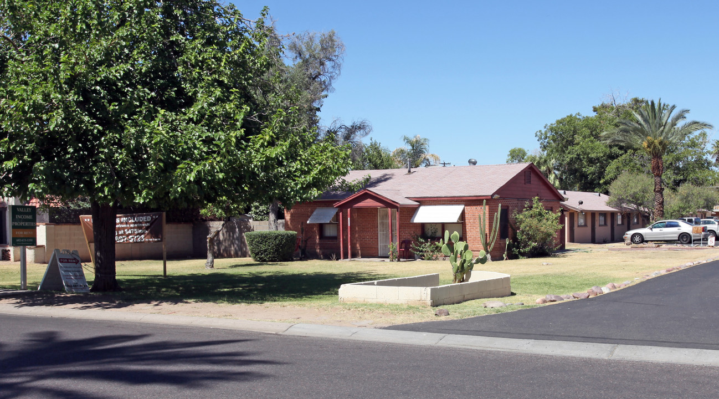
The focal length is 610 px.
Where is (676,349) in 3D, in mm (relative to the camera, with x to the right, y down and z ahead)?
(4220, 1998, 8078)

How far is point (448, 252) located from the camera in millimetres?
14531

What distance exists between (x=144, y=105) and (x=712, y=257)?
68.6 feet

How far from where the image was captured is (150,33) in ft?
42.7

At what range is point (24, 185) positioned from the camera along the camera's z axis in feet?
40.1

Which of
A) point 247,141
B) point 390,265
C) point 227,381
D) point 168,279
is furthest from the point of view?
point 390,265

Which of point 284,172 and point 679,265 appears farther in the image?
point 679,265

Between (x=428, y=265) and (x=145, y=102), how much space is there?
513 inches

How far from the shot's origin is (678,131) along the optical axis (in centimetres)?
3712

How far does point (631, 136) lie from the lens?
37812mm

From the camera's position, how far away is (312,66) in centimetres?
3180

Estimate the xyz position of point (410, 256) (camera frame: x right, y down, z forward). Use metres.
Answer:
(2.16, 2.42, 25.86)

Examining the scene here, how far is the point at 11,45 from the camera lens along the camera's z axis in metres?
13.5

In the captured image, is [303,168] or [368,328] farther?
[303,168]

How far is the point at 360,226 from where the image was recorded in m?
27.3

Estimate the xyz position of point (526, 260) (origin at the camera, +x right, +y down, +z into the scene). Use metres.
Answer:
(6.81, 2.50, 24.70)

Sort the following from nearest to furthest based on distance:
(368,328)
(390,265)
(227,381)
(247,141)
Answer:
(227,381)
(368,328)
(247,141)
(390,265)

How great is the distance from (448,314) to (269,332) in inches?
128

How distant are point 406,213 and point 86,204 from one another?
14.2m

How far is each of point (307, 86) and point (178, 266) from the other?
39.5 ft

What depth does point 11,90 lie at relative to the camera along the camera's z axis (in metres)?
11.4

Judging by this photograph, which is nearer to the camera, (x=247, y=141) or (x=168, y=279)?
(x=247, y=141)

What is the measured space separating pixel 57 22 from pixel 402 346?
10.1m
